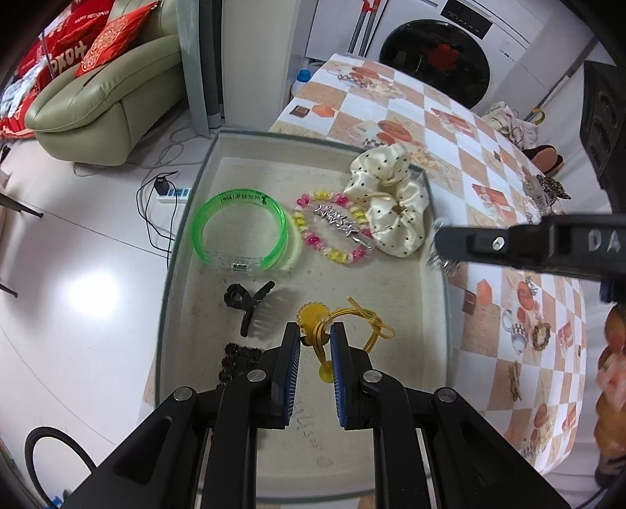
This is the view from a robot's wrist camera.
Depth estimate for the tray @ [188, 219], please. Answer in centimetres. Answer in a sentence.
Answer: By my estimate, the tray @ [188, 219] is 15.9 cm from the camera.
I want to know how far the surface at [261, 374] is from the camera. Answer in centimetres. Answer in a sentence.
Answer: The photo places the surface at [261, 374] at a depth of 7.8 cm.
Which has the larger distance to the camera, the surface at [196, 410] or the surface at [425, 370]? Answer in a sentence.
Answer: Of the pair the surface at [196, 410] and the surface at [425, 370], the one farther out is the surface at [425, 370].
The surface at [301, 185]: how much farther than the surface at [285, 389]? Answer in centimetres. Answer in a sentence.
Answer: The surface at [301, 185] is farther from the camera than the surface at [285, 389] by 14.6 cm.
Between the surface at [245, 177] and the surface at [505, 141], which is further from where the shot was taken? Answer in a sentence.
Answer: For the surface at [505, 141] versus the surface at [245, 177], the deeper object is the surface at [505, 141].
Based on this photo, what's the distance between the tray @ [188, 219] and the surface at [505, 141]? Answer in centimetres. Answer in a sentence.
Answer: Measured in 3D, the distance from the tray @ [188, 219] to the surface at [505, 141] is 65.3 cm.
